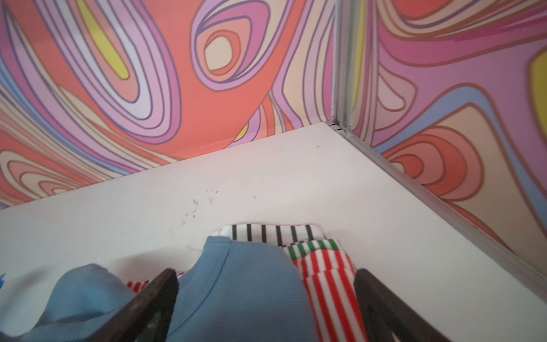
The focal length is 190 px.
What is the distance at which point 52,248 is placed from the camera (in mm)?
287

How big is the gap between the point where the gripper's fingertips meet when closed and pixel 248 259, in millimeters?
55

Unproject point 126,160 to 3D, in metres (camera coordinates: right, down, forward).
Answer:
(-0.330, -0.024, 0.456)

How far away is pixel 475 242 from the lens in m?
0.20

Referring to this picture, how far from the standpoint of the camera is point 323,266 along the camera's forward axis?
0.14m

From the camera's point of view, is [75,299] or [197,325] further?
[75,299]

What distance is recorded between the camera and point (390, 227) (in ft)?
0.73

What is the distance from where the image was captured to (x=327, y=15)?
391 mm

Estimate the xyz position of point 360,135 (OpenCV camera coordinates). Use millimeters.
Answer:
(217, -74, 433)

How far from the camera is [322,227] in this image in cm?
23.8

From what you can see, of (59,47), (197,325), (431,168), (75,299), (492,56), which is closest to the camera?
(197,325)

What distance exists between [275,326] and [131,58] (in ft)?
1.53

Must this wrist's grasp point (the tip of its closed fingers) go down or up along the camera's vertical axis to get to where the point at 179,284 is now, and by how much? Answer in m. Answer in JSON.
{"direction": "down", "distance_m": 0.028}

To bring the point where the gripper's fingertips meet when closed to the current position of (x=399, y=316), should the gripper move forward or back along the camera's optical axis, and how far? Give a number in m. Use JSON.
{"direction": "back", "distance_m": 0.027}

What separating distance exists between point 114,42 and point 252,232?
1.342ft

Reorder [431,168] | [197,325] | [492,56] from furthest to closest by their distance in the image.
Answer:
1. [431,168]
2. [492,56]
3. [197,325]

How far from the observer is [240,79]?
1.383 feet

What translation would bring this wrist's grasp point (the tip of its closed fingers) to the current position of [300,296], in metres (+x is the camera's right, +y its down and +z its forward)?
(0.022, 0.024, 0.027)

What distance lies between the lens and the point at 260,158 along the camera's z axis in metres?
0.39

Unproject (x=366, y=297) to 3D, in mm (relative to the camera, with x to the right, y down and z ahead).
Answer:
(47, 54, 88)

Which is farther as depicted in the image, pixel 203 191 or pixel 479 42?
pixel 203 191

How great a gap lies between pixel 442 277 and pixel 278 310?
0.548ft

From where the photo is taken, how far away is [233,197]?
310 mm

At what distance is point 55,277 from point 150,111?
303 mm

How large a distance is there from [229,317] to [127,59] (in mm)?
450

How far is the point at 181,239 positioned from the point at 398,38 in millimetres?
421

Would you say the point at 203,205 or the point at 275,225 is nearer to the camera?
the point at 275,225
